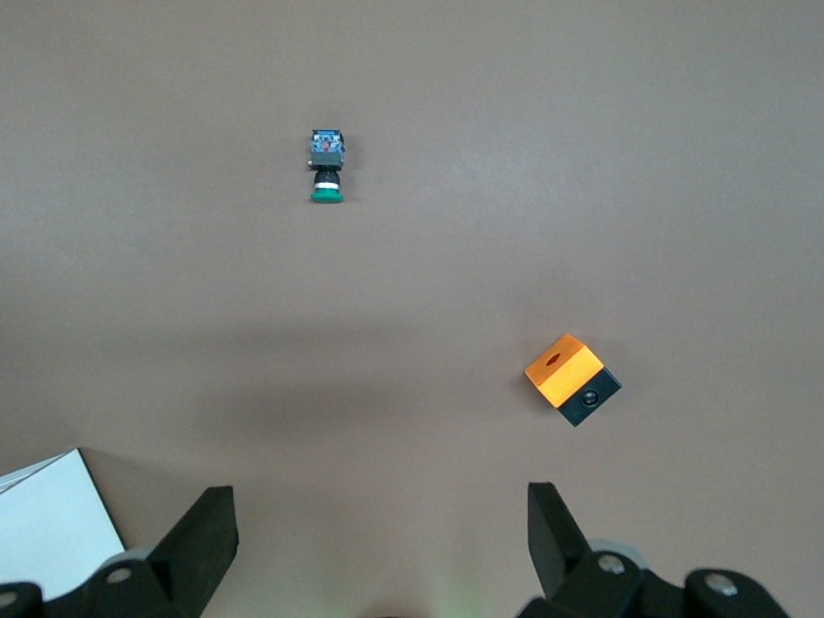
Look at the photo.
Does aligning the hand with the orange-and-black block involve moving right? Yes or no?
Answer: yes
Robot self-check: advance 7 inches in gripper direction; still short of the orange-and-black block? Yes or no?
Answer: yes
